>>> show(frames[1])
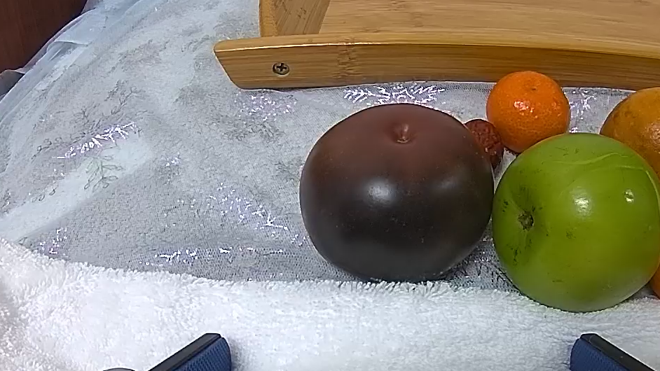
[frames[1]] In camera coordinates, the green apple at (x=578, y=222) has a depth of 6 inches.
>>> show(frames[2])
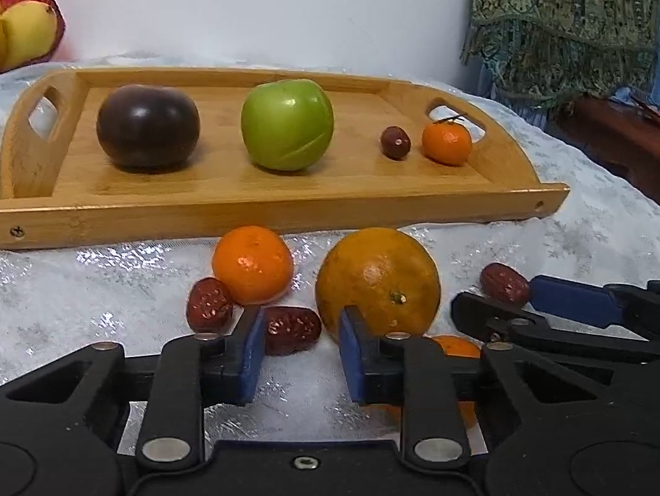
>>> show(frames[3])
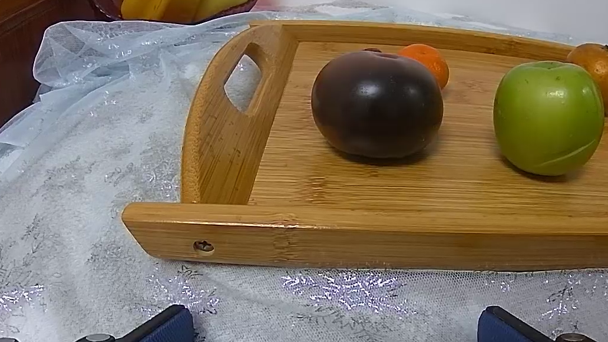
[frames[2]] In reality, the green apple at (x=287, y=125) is 2 inches wide.
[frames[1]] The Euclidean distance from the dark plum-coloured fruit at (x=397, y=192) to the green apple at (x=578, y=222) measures 2 inches.
